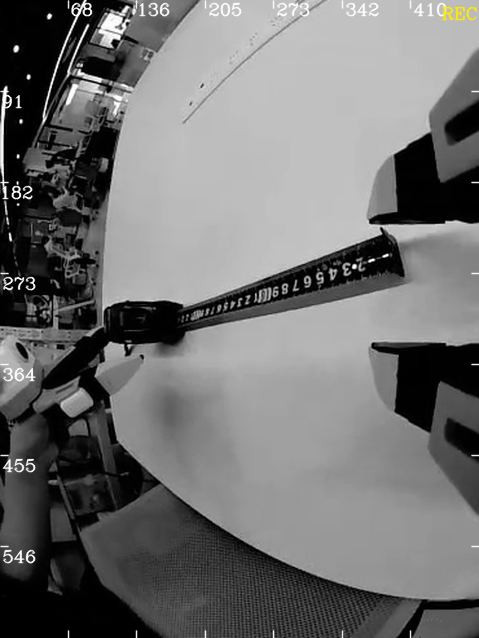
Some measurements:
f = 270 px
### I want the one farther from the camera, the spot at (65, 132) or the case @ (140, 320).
spot at (65, 132)

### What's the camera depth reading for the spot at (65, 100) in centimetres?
344.3

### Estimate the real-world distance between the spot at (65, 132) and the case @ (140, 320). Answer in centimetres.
635.5

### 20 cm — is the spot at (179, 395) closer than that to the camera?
No.

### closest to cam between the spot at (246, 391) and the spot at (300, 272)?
spot at (300, 272)

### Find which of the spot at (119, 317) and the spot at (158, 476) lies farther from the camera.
spot at (158, 476)

